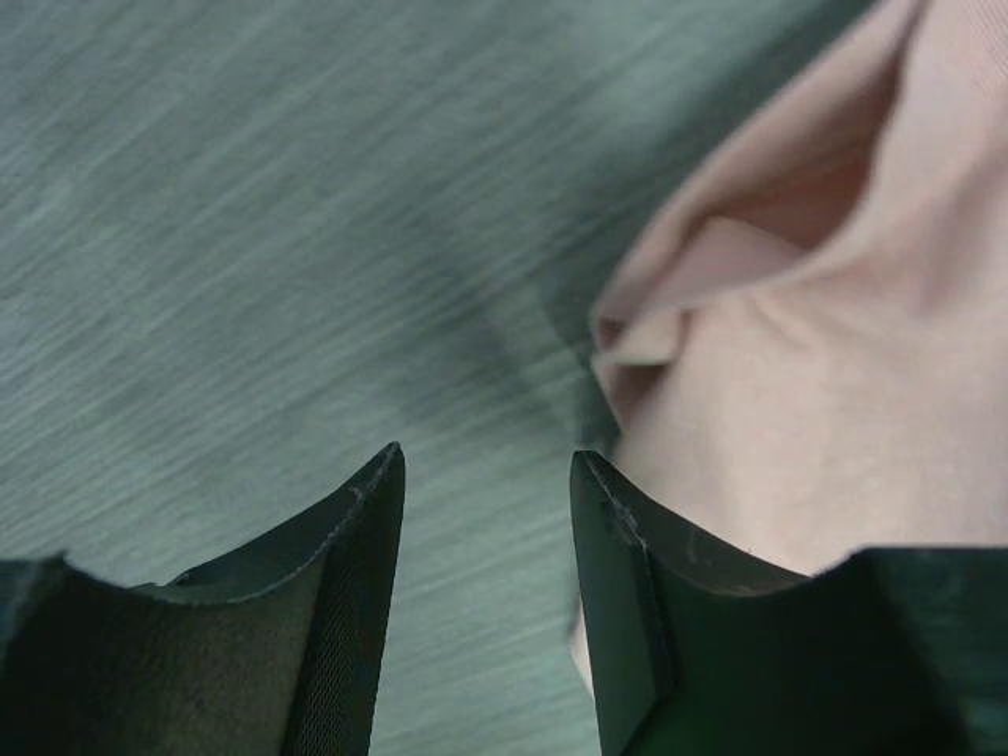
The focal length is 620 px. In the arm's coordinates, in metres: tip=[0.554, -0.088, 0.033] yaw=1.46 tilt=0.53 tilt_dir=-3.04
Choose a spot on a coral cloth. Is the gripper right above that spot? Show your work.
Coral cloth: pixel (804, 322)
Going straight down, the gripper lands at: (498, 433)
Offset right in the picture: about 0.070 m
Offset up in the picture: about 0.034 m
Picture right, in the arm's axes = (cos(yaw), sin(yaw)) = (cos(1.46), sin(1.46)) = (0.111, 0.994)
Picture up, in the arm's axes = (-sin(yaw), cos(yaw)) = (-0.994, 0.111)
Move = offset right * picture right + offset up * picture up = 0.070 * (0.111, 0.994) + 0.034 * (-0.994, 0.111) = (-0.026, 0.073) m
Goal = tip + move = (0.554, -0.088) + (-0.026, 0.073) = (0.528, -0.015) m
Distance to move = sqrt((-0.026)^2 + 0.073^2) = 0.077 m
Lined up (within 0.02 m)? 0.077 >= 0.02, so no
